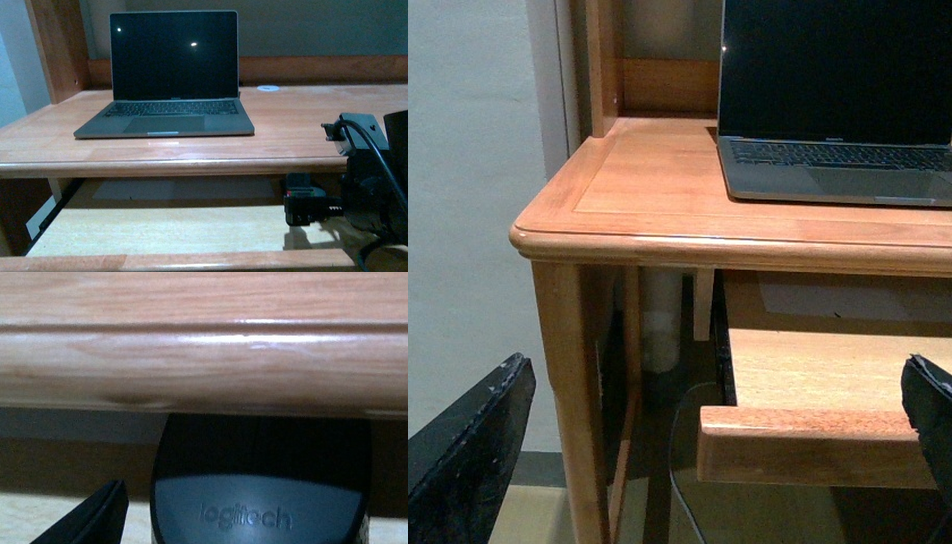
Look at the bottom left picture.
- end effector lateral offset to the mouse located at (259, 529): 6 mm left
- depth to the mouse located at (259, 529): 95 mm
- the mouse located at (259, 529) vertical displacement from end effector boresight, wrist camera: 3 mm down
